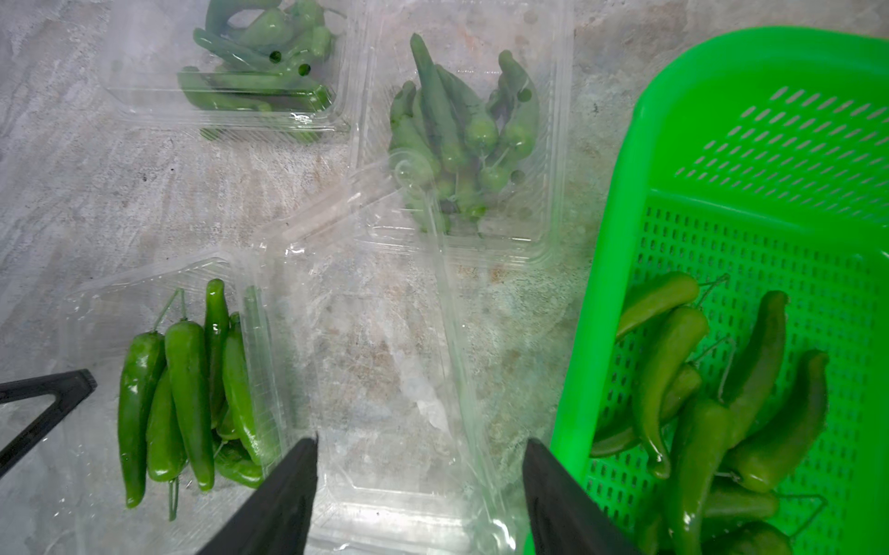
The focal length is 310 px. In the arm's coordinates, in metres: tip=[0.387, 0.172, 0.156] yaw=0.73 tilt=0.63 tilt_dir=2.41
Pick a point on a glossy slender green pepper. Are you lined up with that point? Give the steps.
Glossy slender green pepper: at (770, 453)
Where the gripper would land if lowered straight down: (445, 382)
Offset right in the image ≈ 0.192 m
Offset up in the image ≈ -0.028 m
Image right, in the arm's axes = (cos(yaw), sin(yaw)) = (cos(0.73), sin(0.73)) = (0.745, 0.667)
Image up, in the arm's axes = (-sin(yaw), cos(yaw)) = (-0.667, 0.745)
Move = offset right × image right + offset up × image up = 0.192 × (0.745, 0.667) + (-0.028) × (-0.667, 0.745) = (0.162, 0.107) m
New position = tip + move = (0.387, 0.172) + (0.162, 0.107) = (0.549, 0.279) m
Distance to move = √(0.162² + 0.107²) = 0.194 m
Lined up (within 0.02 m)? 0.194 ≥ 0.02, so no
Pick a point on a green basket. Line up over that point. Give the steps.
Green basket: at (751, 180)
Where the gripper would land if lowered straight down: (445, 382)
Offset right in the image ≈ 0.202 m
Offset up in the image ≈ 0.130 m
Image right, in the arm's axes = (cos(yaw), sin(yaw)) = (cos(0.73), sin(0.73)) = (0.745, 0.667)
Image up, in the arm's axes = (-sin(yaw), cos(yaw)) = (-0.667, 0.745)
Move = offset right × image right + offset up × image up = 0.202 × (0.745, 0.667) + 0.130 × (-0.667, 0.745) = (0.064, 0.232) m
New position = tip + move = (0.387, 0.172) + (0.064, 0.232) = (0.451, 0.404) m
Distance to move = √(0.064² + 0.232²) = 0.241 m
Lined up to begin with (within 0.02 m)? 0.241 ≥ 0.02, so no
